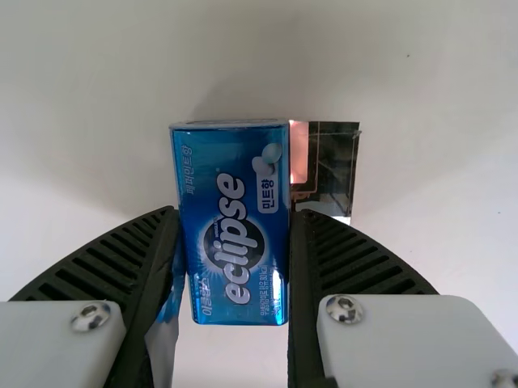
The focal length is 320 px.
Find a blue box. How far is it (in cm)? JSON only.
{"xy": [232, 163], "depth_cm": 9.9}
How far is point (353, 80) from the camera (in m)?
0.113
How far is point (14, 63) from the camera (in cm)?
11.2
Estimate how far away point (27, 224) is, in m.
0.137
